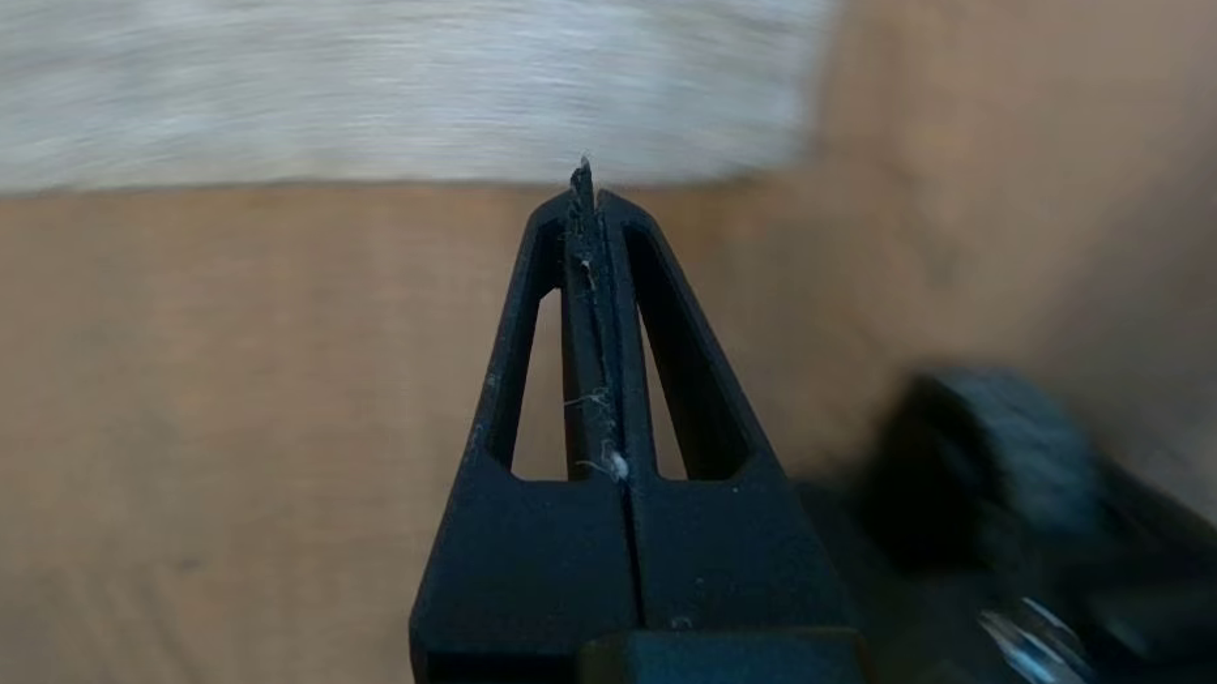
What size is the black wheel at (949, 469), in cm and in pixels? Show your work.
Real span ~ 15.3 cm
Edges: (868, 471), (1099, 468)
Span in pixels = sqrt((1099 - 868)**2 + (471 - 468)**2) = 231 px
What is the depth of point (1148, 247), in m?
0.534
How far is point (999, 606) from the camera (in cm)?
39.5
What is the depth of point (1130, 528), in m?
0.443
